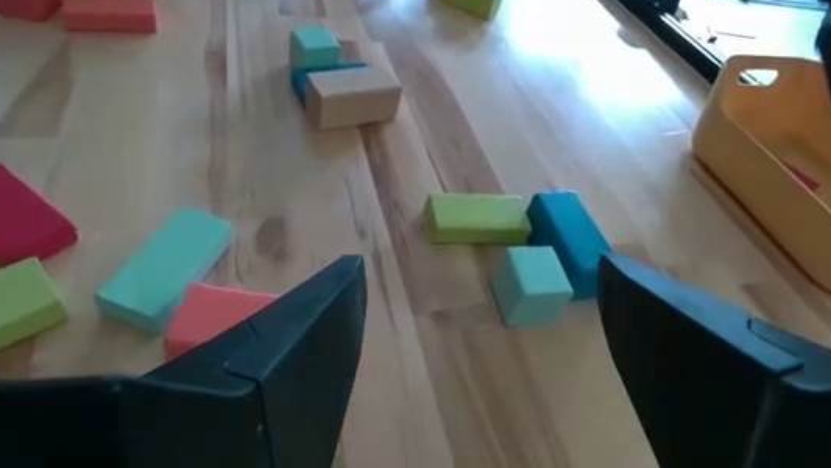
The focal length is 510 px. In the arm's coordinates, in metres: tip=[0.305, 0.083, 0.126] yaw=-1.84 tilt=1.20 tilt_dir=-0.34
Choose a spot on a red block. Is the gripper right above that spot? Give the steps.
Red block: at (13, 223)
Where the gripper would land: below the image
Error right in the image: about -0.190 m
Error up in the image: about 0.092 m
Image right, in the arm's axes = (cos(yaw), sin(yaw)) = (cos(-1.84), sin(-1.84)) = (-0.266, -0.964)
Image up, in the arm's axes = (-sin(yaw), cos(yaw)) = (0.964, -0.266)
Move = error right * image right + error up * image up = -0.190 * (-0.266, -0.964) + 0.092 * (0.964, -0.266) = (0.139, 0.159) m
New position = tip + move = (0.305, 0.083) + (0.139, 0.159) = (0.444, 0.242) m
Length of the move = sqrt(0.139^2 + 0.159^2) = 0.211 m
Lined up (within 0.02 m)? 0.211 >= 0.02, so no
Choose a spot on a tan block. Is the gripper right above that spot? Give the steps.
Tan block: at (356, 94)
Where the gripper would land: below the image
Error right in the image: about -0.050 m
Error up in the image: about 0.230 m
Image right, in the arm's axes = (cos(yaw), sin(yaw)) = (cos(-1.84), sin(-1.84)) = (-0.266, -0.964)
Image up, in the arm's axes = (-sin(yaw), cos(yaw)) = (0.964, -0.266)
Move = error right * image right + error up * image up = -0.050 * (-0.266, -0.964) + 0.230 * (0.964, -0.266) = (0.235, -0.013) m
New position = tip + move = (0.305, 0.083) + (0.235, -0.013) = (0.540, 0.070) m
Length of the move = sqrt(0.235^2 + (-0.013)^2) = 0.235 m
Lined up (within 0.02 m)? 0.235 >= 0.02, so no
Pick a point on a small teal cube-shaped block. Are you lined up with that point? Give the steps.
Small teal cube-shaped block: at (532, 289)
Where the gripper would land: below the image
Error right in the image: about 0.056 m
Error up in the image: about 0.086 m
Image right, in the arm's axes = (cos(yaw), sin(yaw)) = (cos(-1.84), sin(-1.84)) = (-0.266, -0.964)
Image up, in the arm's axes = (-sin(yaw), cos(yaw)) = (0.964, -0.266)
Move = error right * image right + error up * image up = 0.056 * (-0.266, -0.964) + 0.086 * (0.964, -0.266) = (0.068, -0.077) m
New position = tip + move = (0.305, 0.083) + (0.068, -0.077) = (0.373, 0.006) m
Length of the move = sqrt(0.068^2 + (-0.077)^2) = 0.103 m
Lined up (within 0.02 m)? 0.103 >= 0.02, so no
